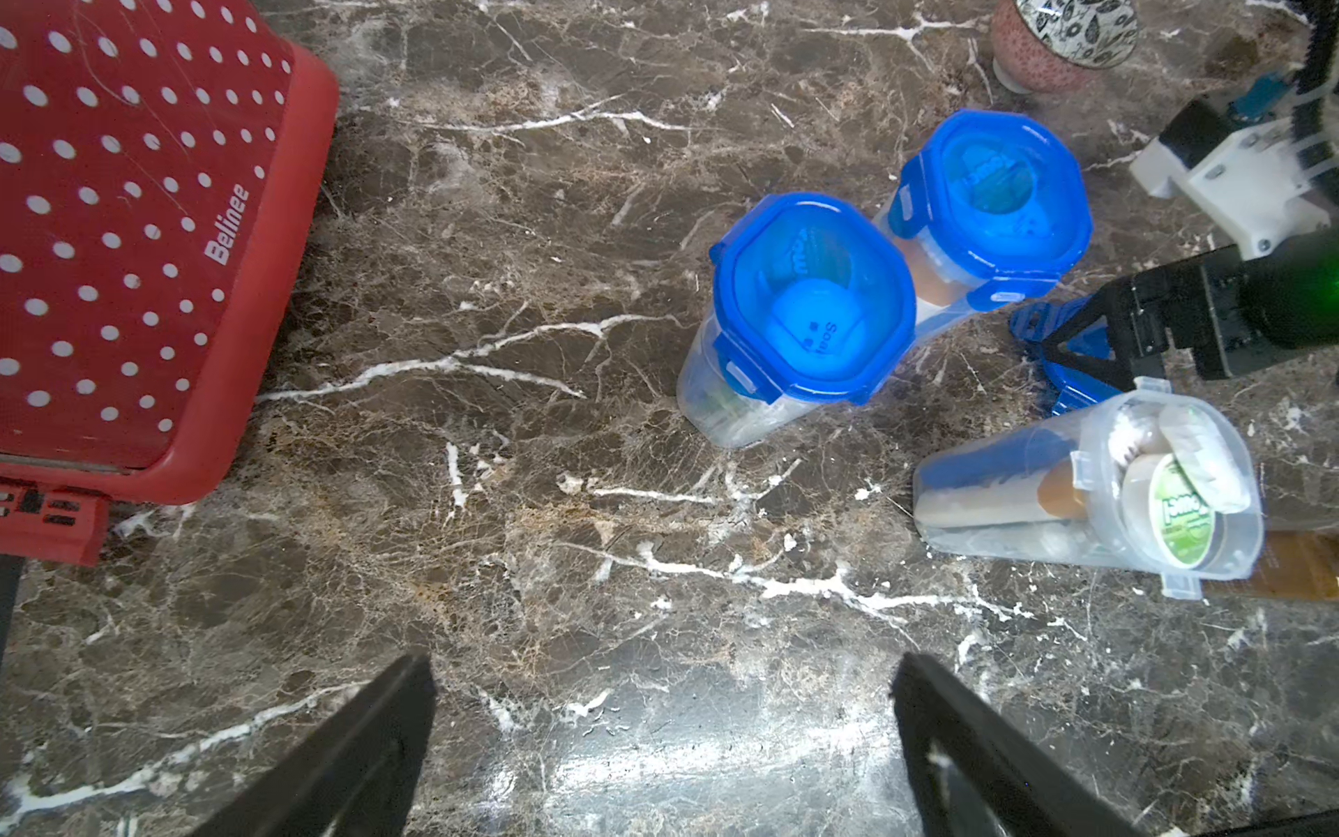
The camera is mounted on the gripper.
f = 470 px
teleop here, will the blue clip lid at <816, 294> fit between the pads at 200 millimetres open? (Y/N)
Y
